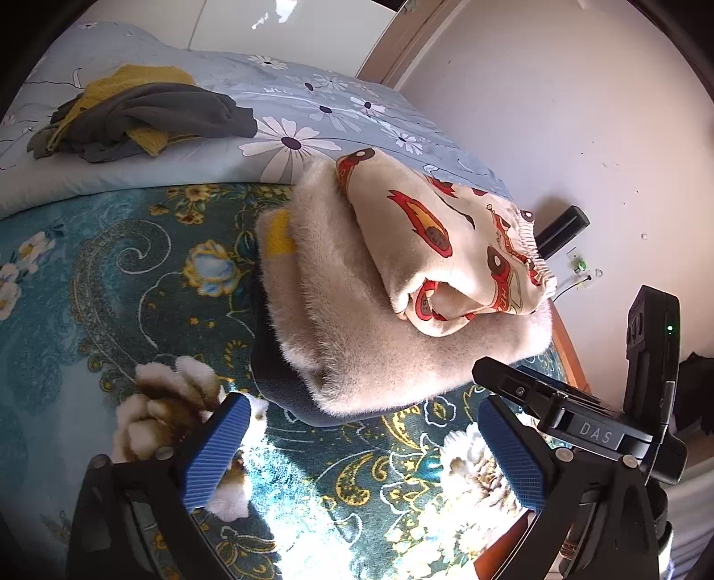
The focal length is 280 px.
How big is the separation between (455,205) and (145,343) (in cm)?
33.7

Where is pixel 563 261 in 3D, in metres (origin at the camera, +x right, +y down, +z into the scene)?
(1.256, -0.327, 1.343)

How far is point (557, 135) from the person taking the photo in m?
1.17

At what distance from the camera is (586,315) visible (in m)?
1.27

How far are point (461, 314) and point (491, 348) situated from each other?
6.5cm

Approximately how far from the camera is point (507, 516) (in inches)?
11.45

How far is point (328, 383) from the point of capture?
156mm

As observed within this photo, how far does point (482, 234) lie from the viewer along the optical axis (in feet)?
0.69

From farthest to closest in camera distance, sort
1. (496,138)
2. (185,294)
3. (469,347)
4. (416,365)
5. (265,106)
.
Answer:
(496,138)
(265,106)
(185,294)
(469,347)
(416,365)

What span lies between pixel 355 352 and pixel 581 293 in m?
1.77

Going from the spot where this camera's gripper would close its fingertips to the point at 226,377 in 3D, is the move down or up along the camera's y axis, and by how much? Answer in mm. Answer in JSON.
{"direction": "down", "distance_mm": 28}

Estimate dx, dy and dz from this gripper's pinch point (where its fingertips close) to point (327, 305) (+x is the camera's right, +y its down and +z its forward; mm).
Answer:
(-19, -40, 28)

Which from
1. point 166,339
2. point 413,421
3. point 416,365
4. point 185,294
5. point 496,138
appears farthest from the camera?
point 496,138

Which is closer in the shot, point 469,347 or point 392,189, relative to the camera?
point 392,189

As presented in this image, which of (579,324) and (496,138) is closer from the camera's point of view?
(579,324)

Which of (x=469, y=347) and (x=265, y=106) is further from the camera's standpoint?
(x=265, y=106)

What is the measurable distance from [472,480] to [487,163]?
2.06 m

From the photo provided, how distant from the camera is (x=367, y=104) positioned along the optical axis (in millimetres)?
787

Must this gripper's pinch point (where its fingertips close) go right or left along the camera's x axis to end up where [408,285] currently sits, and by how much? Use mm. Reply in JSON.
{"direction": "right", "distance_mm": 25}

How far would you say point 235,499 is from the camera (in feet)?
0.62

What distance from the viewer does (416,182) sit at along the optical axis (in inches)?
7.51

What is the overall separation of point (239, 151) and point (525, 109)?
2.06 metres

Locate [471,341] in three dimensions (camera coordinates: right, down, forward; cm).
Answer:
(8.6, 2.2, 20.3)

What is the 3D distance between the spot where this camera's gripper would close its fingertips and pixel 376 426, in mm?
184

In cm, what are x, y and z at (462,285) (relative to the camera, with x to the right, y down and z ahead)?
(6.1, -1.7, 15.8)

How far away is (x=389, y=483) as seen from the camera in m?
0.26

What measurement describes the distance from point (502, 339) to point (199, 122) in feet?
1.64
